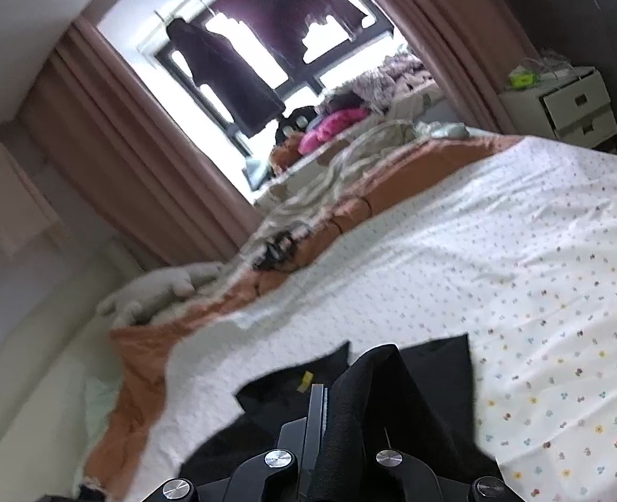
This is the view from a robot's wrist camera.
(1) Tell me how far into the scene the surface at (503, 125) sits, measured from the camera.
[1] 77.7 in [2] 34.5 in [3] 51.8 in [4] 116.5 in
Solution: 3
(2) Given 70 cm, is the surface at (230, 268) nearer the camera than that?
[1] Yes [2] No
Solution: 2
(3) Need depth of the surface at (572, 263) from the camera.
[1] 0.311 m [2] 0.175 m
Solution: 1
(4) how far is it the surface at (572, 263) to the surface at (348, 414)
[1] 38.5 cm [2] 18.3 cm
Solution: 1
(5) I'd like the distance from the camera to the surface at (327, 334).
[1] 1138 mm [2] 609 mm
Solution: 2
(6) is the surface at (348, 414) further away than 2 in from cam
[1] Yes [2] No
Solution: 1
